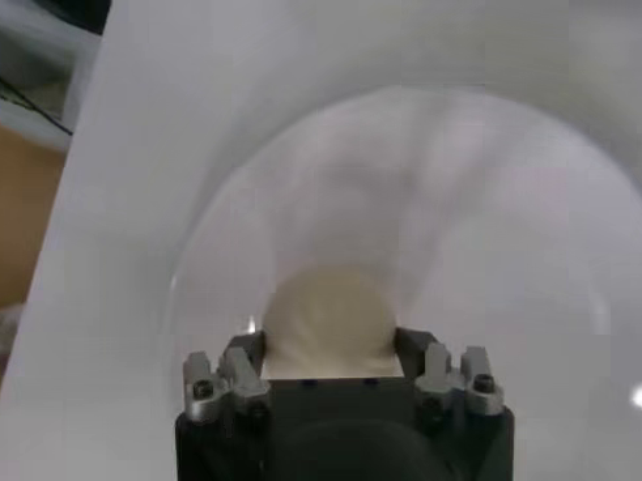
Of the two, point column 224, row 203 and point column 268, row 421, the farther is point column 224, row 203.
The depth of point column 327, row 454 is 5 in.
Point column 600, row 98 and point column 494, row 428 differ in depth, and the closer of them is point column 494, row 428.
